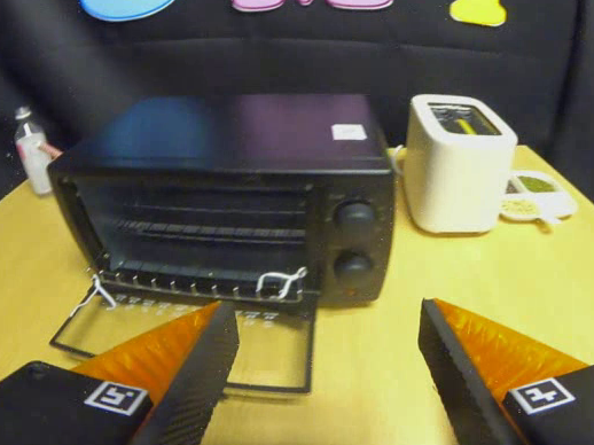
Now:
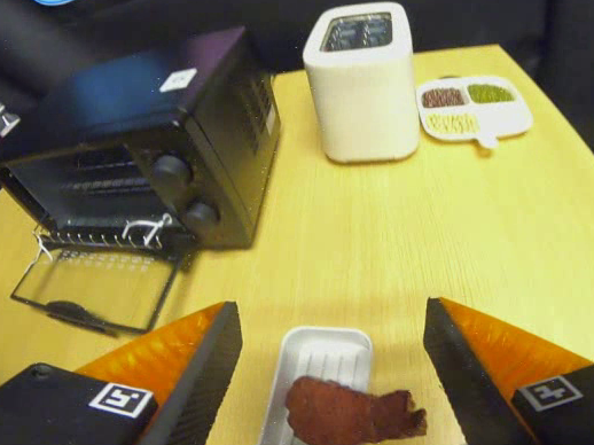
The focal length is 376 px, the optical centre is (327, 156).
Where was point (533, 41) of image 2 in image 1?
[540, 144]
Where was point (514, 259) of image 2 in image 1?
[590, 307]
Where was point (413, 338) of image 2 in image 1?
hidden
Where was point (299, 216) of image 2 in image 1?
[409, 278]
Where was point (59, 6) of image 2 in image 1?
[109, 22]
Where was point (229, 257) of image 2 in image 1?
[347, 316]
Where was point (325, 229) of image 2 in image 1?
[438, 291]
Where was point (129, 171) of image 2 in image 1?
[221, 218]
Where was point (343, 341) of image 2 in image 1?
hidden
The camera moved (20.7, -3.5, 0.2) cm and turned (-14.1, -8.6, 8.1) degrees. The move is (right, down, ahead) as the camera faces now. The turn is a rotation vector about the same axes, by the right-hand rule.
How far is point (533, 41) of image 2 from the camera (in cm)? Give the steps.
In image 1: (540, 144)
Lens distortion: too large to triangulate
Depth by eye ≈ 84.3 cm
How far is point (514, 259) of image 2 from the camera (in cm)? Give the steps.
In image 1: (590, 307)
Lens distortion: too large to triangulate
Depth by eye ≈ 31.1 cm
